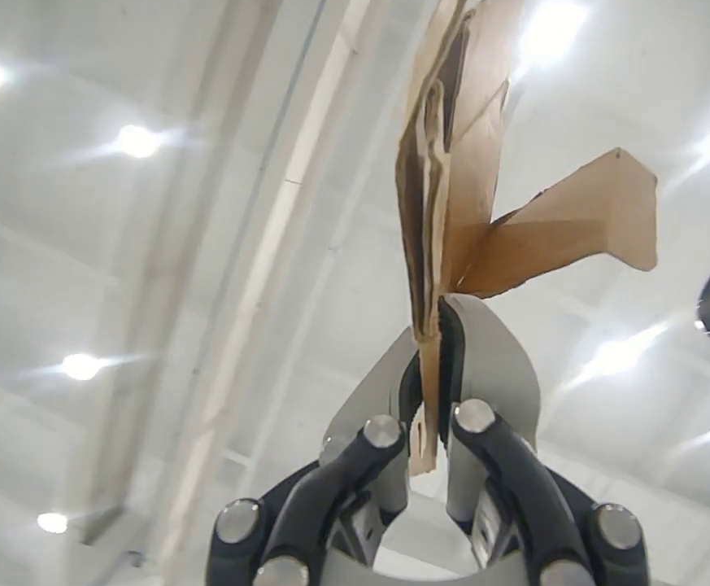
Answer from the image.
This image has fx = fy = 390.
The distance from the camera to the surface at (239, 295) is thirteen feet.
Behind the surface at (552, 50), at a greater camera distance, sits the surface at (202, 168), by three feet.
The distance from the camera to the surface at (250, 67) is twelve feet.
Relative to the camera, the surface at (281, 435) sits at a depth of sixteen feet.
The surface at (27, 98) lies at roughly eleven feet from the camera.
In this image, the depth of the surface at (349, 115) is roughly thirteen feet.
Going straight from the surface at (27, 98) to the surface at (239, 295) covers eight feet.
